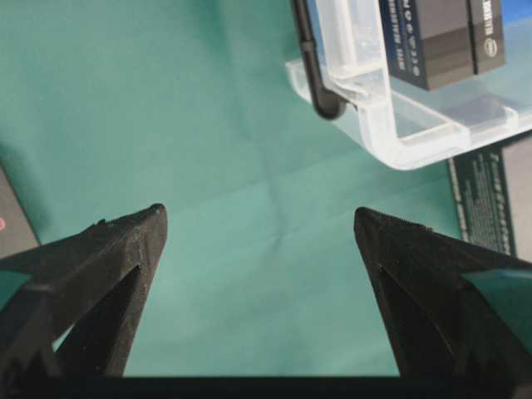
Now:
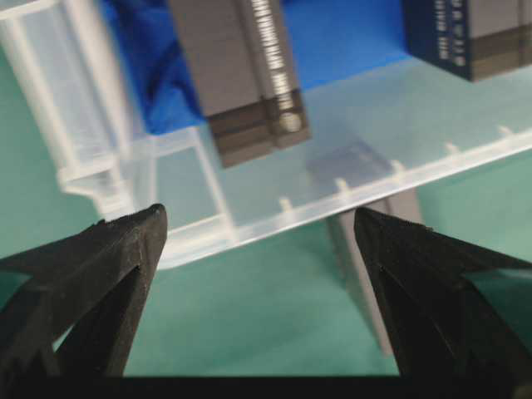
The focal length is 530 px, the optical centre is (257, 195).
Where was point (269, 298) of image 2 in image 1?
hidden
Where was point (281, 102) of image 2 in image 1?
[485, 28]
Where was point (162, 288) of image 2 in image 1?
[298, 237]
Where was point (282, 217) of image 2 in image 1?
[508, 123]
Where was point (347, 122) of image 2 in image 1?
[516, 58]
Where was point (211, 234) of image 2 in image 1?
[448, 138]
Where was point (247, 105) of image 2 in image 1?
[457, 30]
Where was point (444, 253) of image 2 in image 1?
on the gripper
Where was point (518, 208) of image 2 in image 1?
out of view
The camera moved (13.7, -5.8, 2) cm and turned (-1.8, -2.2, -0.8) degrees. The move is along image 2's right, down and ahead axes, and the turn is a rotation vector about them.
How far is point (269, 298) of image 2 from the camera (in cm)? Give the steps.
Match in image 1: hidden, so can't triangulate
Estimated depth ~ 49.0 cm
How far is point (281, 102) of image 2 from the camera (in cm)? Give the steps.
Match in image 1: (485, 28)
Lens distortion: small
With the camera's turn undone = (485, 28) rotated by (1.8, 2.2, 0.8) degrees = (515, 10)
Parallax in x = 515 - 281 = 234 px
Pixels from centre = 515 - 257 = 258 px
Depth = (focal length * move right - pixels from centre * move ahead) / parallax = (530 * 13.7 - 258 * 2) / 234 = (7261 - 516) / 234 = 6745 / 234 = 28.8 cm
